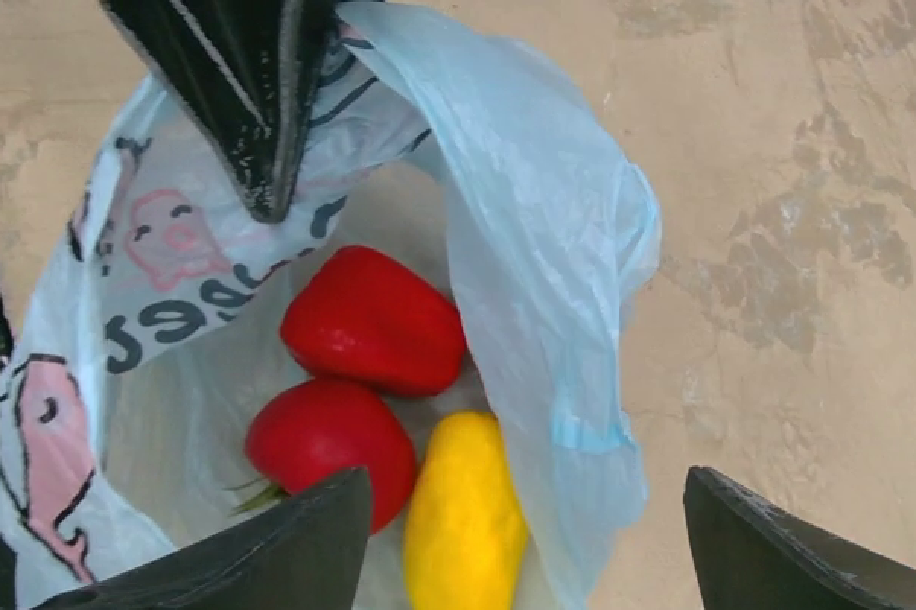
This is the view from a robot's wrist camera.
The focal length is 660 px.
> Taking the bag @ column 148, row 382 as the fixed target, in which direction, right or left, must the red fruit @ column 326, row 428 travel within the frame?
left
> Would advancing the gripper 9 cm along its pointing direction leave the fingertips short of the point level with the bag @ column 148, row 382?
Yes
